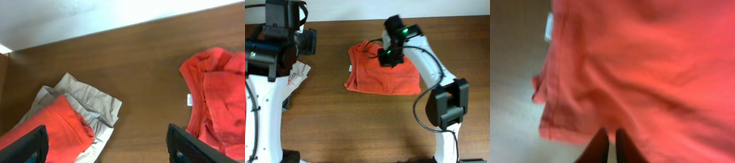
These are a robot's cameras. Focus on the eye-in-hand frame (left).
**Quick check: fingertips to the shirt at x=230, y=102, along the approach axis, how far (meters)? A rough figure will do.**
0.24 m

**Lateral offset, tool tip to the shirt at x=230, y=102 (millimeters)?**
301 mm right

